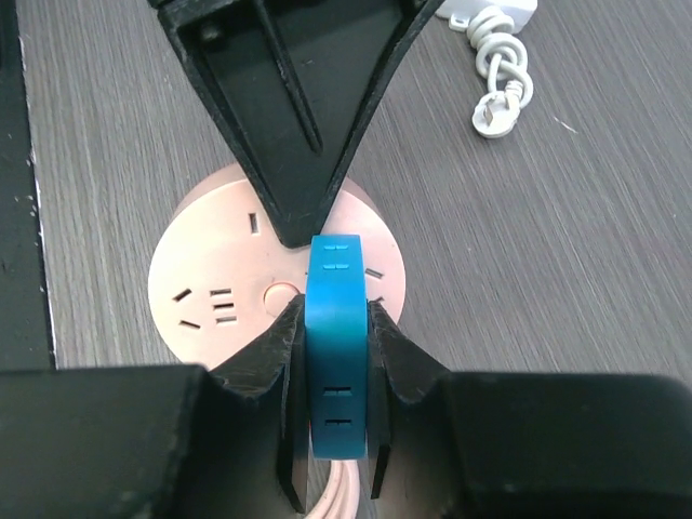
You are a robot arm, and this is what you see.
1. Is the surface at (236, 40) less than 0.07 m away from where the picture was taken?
no
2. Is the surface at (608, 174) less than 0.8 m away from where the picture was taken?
yes
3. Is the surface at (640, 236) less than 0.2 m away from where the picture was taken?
no
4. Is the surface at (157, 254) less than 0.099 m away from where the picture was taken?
no
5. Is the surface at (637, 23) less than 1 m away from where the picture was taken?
yes
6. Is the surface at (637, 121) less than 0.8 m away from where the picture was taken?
yes
